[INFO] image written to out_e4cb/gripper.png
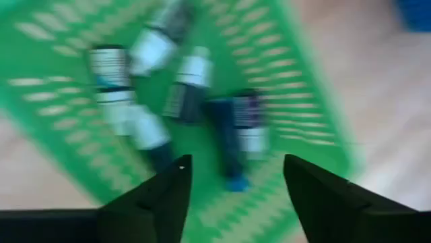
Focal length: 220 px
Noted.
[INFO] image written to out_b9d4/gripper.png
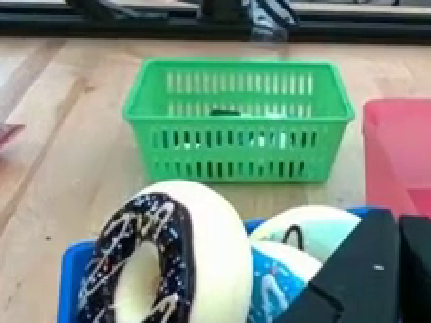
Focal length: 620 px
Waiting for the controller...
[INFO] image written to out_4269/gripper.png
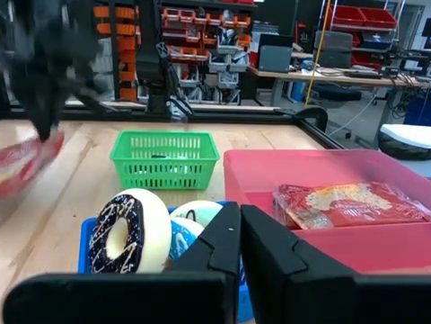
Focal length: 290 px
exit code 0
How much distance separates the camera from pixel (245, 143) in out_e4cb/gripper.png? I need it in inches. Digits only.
5.8
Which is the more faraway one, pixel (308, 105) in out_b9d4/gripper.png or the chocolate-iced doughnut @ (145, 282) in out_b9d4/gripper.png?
pixel (308, 105) in out_b9d4/gripper.png
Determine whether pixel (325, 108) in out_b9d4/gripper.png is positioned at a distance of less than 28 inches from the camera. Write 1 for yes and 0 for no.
1
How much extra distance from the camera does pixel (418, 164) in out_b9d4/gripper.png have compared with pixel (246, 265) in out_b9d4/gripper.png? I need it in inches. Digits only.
8.0
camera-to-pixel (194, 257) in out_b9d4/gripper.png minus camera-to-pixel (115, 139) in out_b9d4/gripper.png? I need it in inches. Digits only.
-11.7
